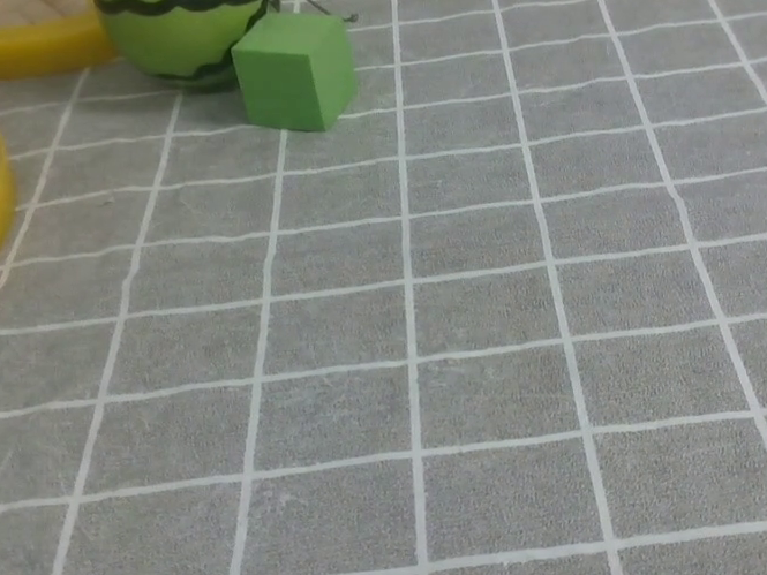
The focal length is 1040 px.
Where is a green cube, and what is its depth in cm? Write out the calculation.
Position in the image: (291, 55)
Edges: (235, 72), (354, 72)
Size in pixels = 354 - 235 = 119 px
Real size ≈ 4.9 cm
Distance from the camera = focal length · real size / size in pixels = 1040 · 4.9 / 119 = 42.8 cm
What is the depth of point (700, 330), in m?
0.32
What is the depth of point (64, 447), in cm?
31.2
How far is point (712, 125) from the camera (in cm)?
40.2
